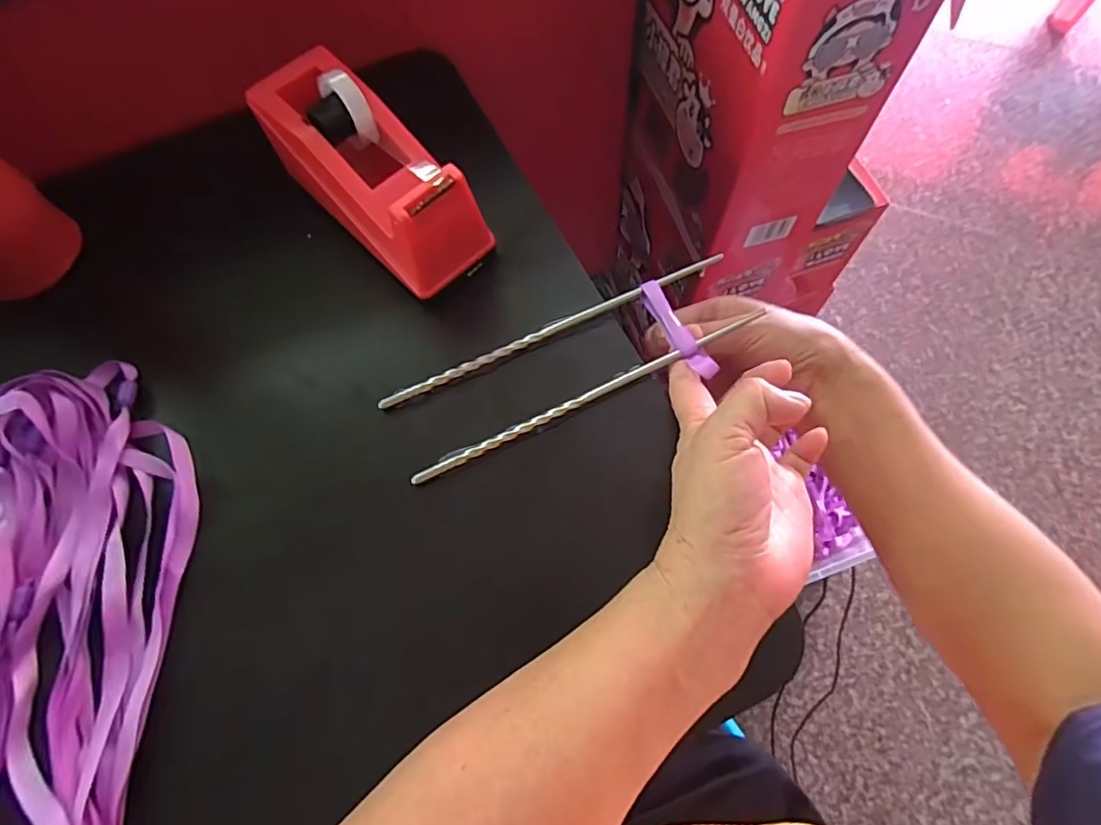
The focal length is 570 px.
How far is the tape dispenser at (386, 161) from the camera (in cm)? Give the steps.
Edges: (272, 74), (473, 267)
True size ≈ 16.5 cm
Apparent size = sqrt((473 - 272)^2 + (267 - 74)^2) = 279 px
Distance = focal length * true size / apparent size = 570 * 16.5 / 279 = 33.7 cm
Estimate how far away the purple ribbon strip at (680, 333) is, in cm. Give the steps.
Edges: (642, 283), (710, 379)
True size ≈ 6.8 cm
Apparent size = sqrt((710 - 642)^2 + (379 - 283)^2) = 118 px
Distance = focal length * true size / apparent size = 570 * 6.8 / 118 = 32.8 cm
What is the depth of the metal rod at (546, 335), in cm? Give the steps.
Edges: (378, 407), (721, 255)
True size ≈ 22.2 cm
Apparent size = sqrt((721 - 378)^2 + (407 - 255)^2) = 375 px
Distance = focal length * true size / apparent size = 570 * 22.2 / 375 = 33.7 cm
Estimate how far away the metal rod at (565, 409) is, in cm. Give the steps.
Edges: (410, 482), (765, 312)
True size ≈ 22.1 cm
Apparent size = sqrt((765 - 410)^2 + (482 - 312)^2) = 394 px
Distance = focal length * true size / apparent size = 570 * 22.1 / 394 = 32.0 cm
